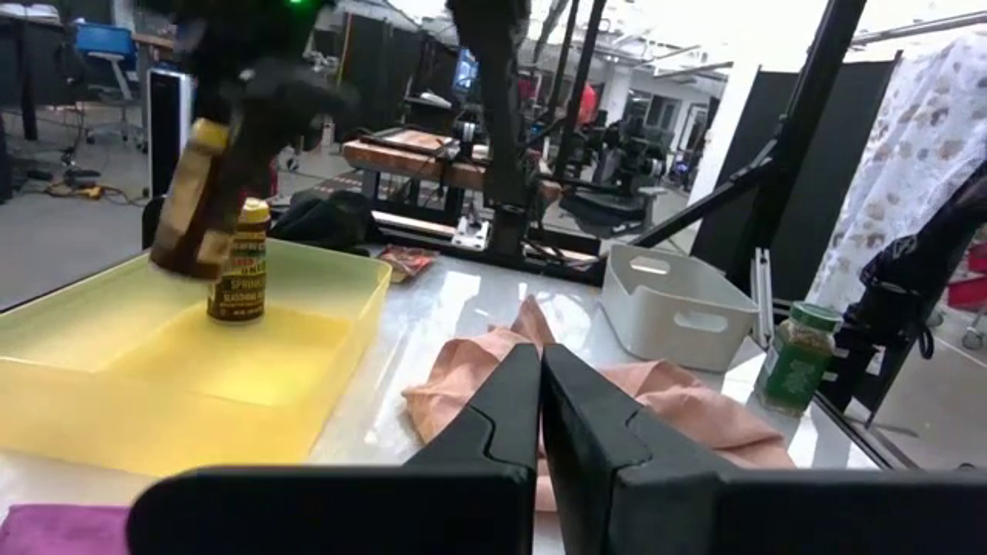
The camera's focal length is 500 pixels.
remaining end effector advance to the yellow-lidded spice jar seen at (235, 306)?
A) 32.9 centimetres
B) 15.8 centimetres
A
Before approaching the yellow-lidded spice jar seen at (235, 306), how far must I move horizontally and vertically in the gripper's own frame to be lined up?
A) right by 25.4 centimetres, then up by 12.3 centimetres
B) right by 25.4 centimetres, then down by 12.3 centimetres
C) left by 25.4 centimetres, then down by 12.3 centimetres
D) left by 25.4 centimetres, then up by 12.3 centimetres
C
